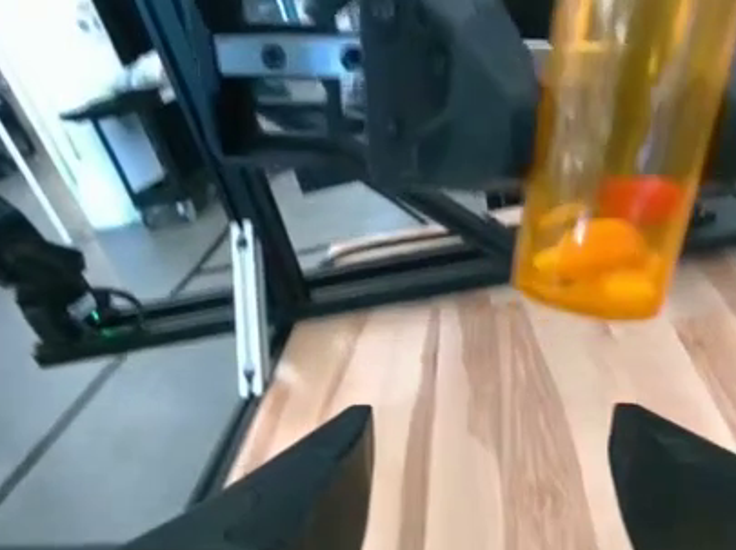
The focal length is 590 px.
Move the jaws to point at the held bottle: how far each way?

Approximately 1.2 cm right and 4.9 cm up.

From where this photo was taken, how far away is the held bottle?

The camera is 7.3 cm from the held bottle.

